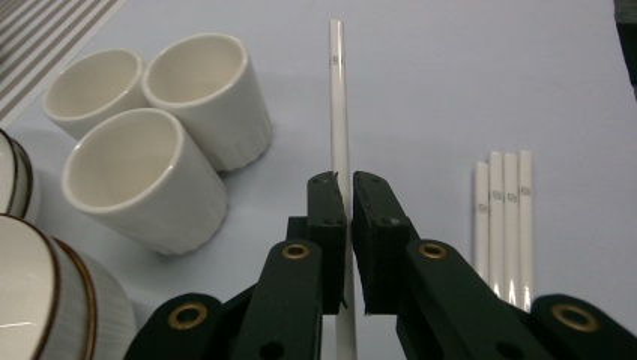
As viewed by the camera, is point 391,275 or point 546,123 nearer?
point 391,275

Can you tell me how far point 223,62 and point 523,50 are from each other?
22.8 cm

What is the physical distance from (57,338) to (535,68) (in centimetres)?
31.4

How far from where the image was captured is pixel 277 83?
271mm

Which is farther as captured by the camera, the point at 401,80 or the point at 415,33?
the point at 415,33

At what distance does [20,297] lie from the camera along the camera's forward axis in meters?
0.158

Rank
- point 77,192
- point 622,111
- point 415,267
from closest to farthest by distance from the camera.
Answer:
1. point 415,267
2. point 77,192
3. point 622,111

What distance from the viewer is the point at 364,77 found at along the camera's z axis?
0.262 meters

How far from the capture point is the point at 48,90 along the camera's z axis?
7.72 inches

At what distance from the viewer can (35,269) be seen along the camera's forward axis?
15.4 cm

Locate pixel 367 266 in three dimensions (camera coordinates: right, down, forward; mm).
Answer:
(12, 21, 79)

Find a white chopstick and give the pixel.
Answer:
[338,96]

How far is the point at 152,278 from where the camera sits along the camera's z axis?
198mm

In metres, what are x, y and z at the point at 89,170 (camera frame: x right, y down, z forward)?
(-0.120, -0.005, 0.171)

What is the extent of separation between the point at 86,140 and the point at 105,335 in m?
0.101

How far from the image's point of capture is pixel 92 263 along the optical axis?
146 millimetres

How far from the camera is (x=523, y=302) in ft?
0.522

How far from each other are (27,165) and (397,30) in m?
0.297
